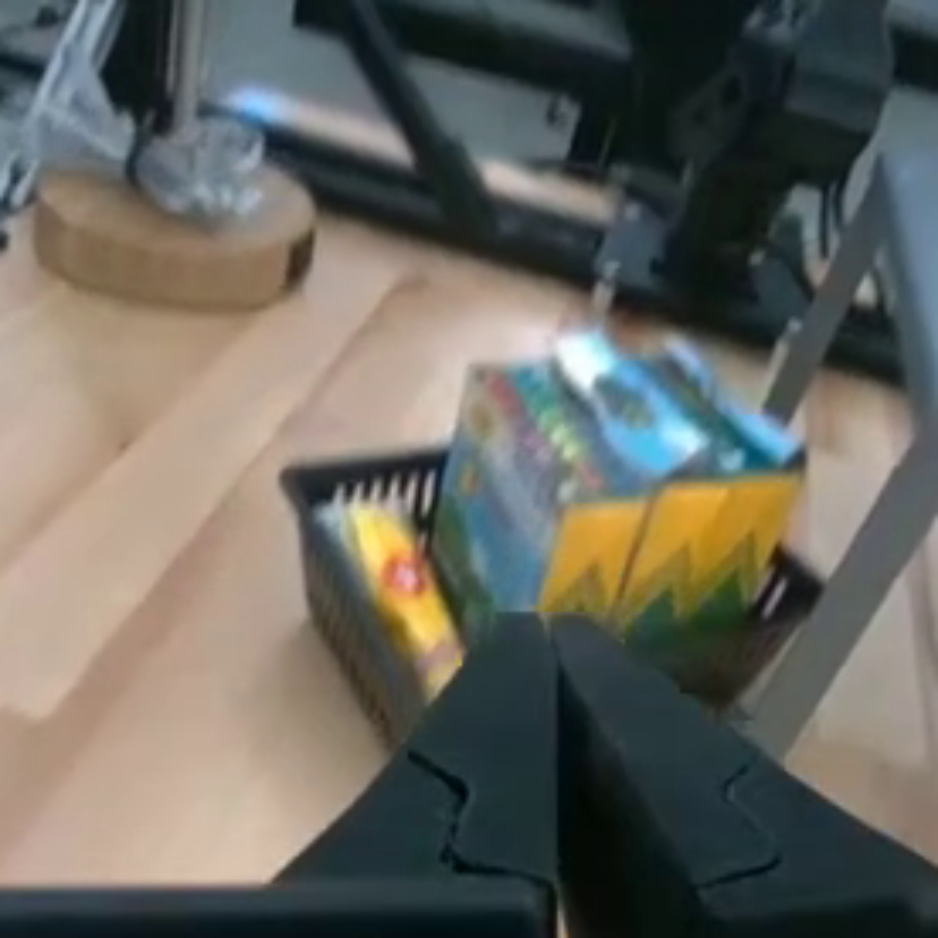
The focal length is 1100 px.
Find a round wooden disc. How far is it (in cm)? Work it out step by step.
Position in the image: (117, 246)
Endpoints: (35, 237), (310, 237)
Size in pixels = 310 − 35 = 275 px
Physical size ≈ 13.4 cm
Depth = focal length × physical size / size in pixels = 1100 × 13.4 / 275 = 53.6 cm
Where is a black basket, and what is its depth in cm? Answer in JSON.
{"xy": [715, 664], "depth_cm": 36.1}
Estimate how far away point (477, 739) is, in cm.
7.6
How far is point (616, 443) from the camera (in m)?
0.32
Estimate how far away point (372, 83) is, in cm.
64.3
